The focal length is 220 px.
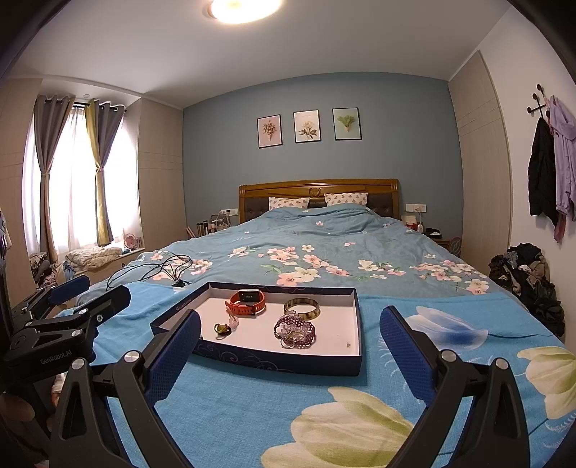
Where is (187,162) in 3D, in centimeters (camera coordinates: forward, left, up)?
(272.9, 143.7, 123.6)

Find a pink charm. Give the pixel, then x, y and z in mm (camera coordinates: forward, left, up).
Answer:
(233, 323), at (333, 89, -118)

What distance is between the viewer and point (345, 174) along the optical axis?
2.273 metres

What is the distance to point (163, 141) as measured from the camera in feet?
7.658

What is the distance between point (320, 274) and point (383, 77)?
8.500 feet

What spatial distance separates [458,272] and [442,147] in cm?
205.8

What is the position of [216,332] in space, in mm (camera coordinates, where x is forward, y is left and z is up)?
(315, 113, -130)

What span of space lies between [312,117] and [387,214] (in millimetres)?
1371

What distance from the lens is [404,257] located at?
93.5cm

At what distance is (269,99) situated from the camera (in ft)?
7.401

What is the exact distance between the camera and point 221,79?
77.09 inches

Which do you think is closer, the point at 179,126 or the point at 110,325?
the point at 110,325

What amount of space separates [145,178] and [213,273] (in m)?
2.230

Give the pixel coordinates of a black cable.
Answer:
[155,268]

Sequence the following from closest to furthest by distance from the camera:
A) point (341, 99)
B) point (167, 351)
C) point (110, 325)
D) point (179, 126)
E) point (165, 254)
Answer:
point (167, 351), point (110, 325), point (165, 254), point (341, 99), point (179, 126)

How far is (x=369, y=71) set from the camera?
6.049ft

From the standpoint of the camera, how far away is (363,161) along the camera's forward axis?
218.5 centimetres

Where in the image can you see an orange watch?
(247, 301)

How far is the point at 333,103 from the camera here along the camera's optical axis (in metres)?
2.094

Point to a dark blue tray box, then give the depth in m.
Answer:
(277,360), 0.230 m

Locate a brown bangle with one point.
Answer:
[301, 308]

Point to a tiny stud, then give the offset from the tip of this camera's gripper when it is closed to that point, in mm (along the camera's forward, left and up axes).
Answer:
(348, 344), offset (146, -80, -94)

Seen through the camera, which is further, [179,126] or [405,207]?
[179,126]
